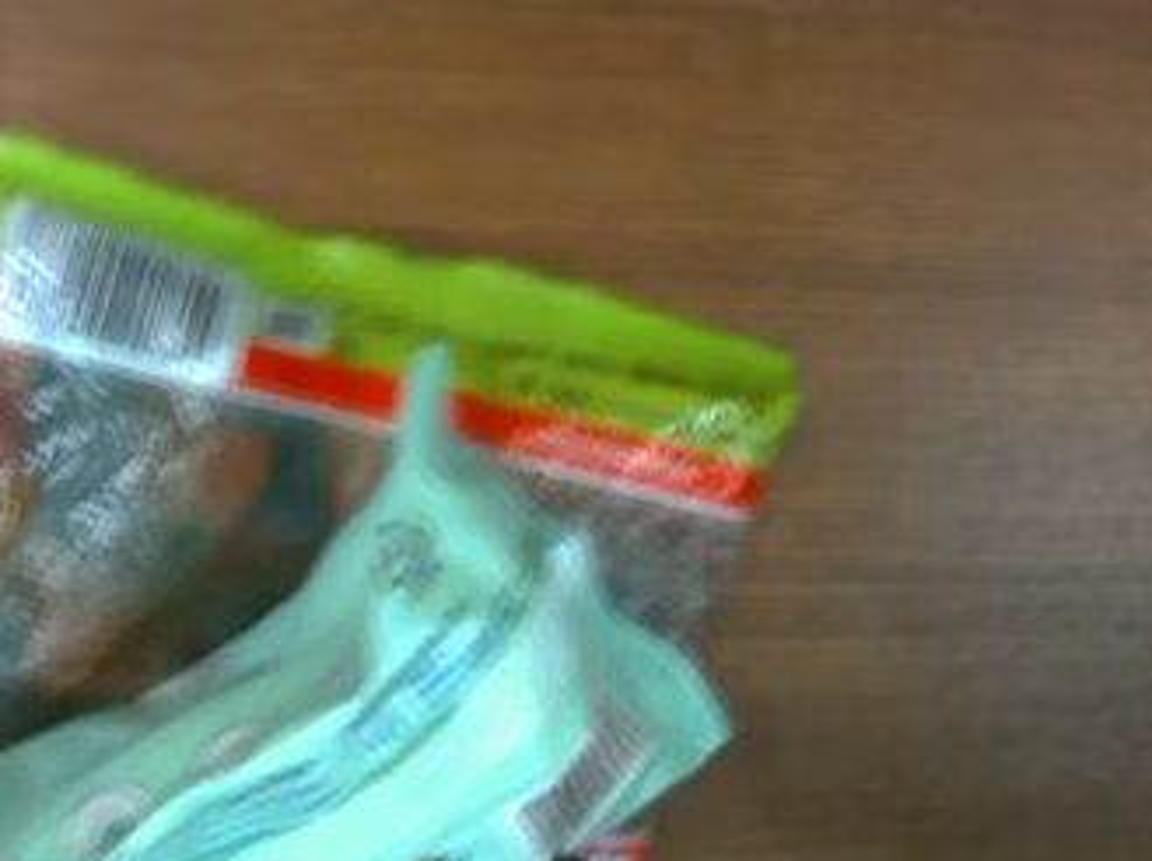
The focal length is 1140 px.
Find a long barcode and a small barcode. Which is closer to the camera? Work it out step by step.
Long barcode: pixel (618, 750), depth ≈ 15.8 cm
Small barcode: pixel (103, 295), depth ≈ 19.2 cm
Compare the depths: 15.8 < 19.2
Closer to the camera: long barcode
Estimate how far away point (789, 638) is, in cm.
22.3
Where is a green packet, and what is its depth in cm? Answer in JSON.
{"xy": [197, 337], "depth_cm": 19.5}
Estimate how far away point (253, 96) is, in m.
0.193
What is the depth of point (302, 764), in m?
0.146
